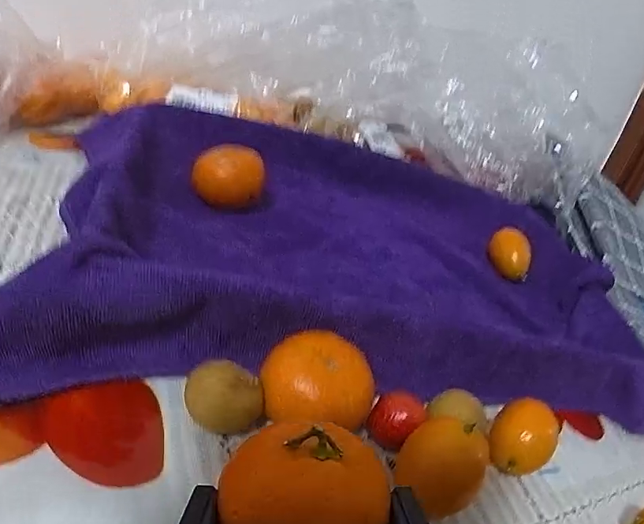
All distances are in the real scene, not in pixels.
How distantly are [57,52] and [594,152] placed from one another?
0.487m

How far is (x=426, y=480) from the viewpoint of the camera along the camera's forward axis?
13.9 centimetres

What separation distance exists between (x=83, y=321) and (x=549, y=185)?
1.466 ft

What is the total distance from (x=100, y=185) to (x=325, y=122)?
0.815 ft

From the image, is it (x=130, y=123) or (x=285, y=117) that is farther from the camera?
(x=285, y=117)

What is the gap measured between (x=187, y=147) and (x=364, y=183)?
134mm

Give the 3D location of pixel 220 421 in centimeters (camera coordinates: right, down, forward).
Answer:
(-3.3, 5.0, 14.6)

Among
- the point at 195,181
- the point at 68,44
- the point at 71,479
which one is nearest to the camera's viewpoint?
the point at 71,479

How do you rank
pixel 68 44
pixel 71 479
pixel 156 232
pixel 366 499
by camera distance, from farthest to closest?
pixel 68 44
pixel 156 232
pixel 71 479
pixel 366 499

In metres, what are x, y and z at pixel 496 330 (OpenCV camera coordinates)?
(0.076, 0.027, 0.202)

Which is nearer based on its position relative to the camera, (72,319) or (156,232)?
(72,319)

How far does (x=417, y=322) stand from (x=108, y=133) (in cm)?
23.0

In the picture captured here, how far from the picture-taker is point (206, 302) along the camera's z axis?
0.530 ft

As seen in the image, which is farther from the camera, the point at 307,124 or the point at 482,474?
the point at 307,124

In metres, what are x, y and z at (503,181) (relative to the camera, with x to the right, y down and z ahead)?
(0.177, -0.086, 0.455)

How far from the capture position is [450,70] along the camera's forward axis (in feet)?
1.475

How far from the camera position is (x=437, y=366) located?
0.195 metres

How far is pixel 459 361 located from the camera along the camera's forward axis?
0.198 m

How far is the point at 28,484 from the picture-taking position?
110 mm

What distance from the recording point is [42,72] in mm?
306

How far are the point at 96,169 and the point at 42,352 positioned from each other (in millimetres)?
107

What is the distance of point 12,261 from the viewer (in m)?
0.188

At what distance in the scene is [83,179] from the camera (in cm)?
21.1
